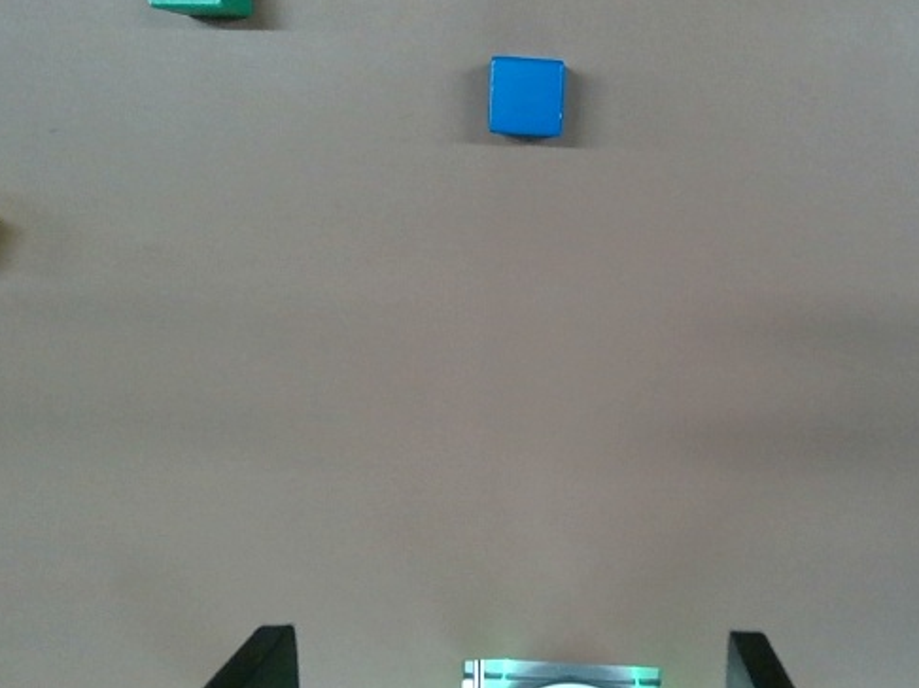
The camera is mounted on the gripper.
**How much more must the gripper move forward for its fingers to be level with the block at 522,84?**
About 0.363 m.

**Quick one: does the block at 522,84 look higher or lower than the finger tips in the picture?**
Higher.

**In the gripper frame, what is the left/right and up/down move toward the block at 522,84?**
Left: 0.017 m, then up: 0.222 m.

